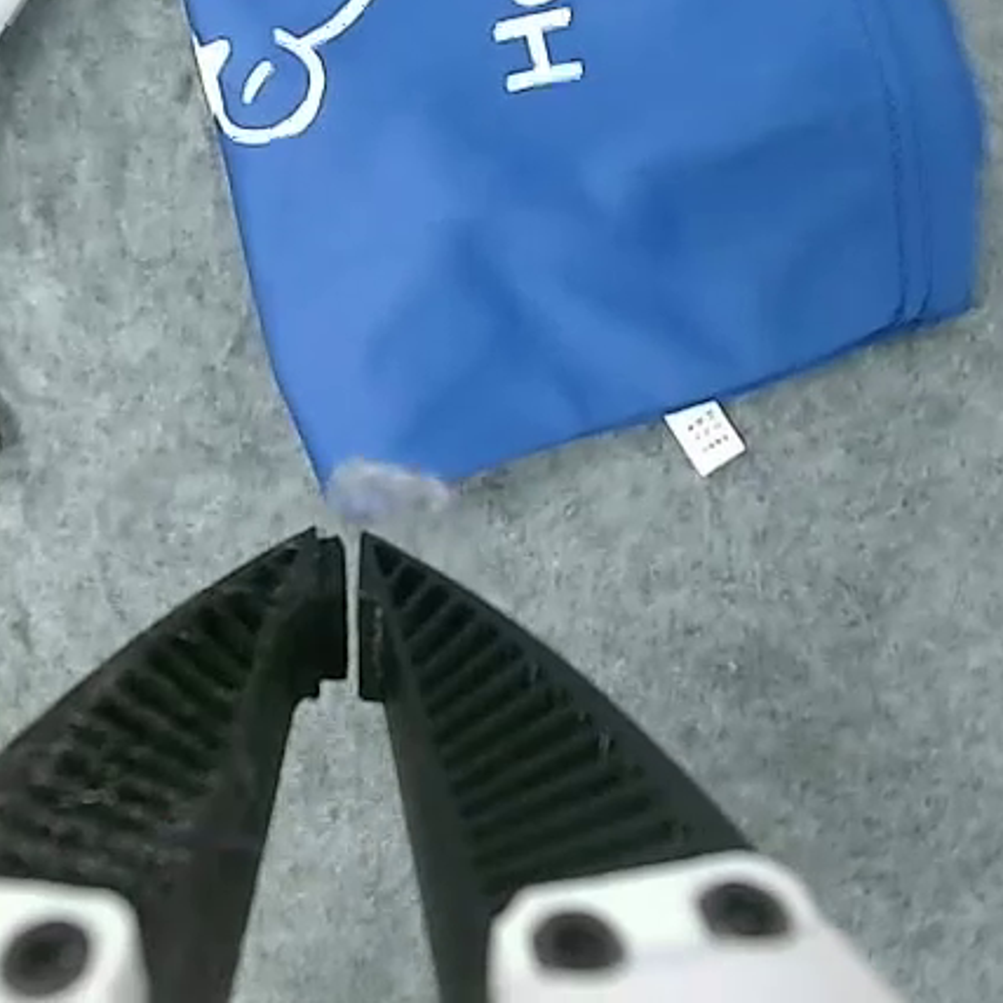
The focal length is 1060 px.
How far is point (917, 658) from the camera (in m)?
0.284
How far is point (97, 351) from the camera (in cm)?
27.0
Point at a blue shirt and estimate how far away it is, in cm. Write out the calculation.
Position in the image: (609, 184)
Endpoints: (236, 212), (960, 36)
Size in the image = sqrt((960 - 236)**2 + (212 - 36)**2) = 745 px
True size ~ 17.7 cm
Distance = focal length * true size / size in the image = 1060 * 17.7 / 745 = 25.2 cm
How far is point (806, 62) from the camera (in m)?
0.255
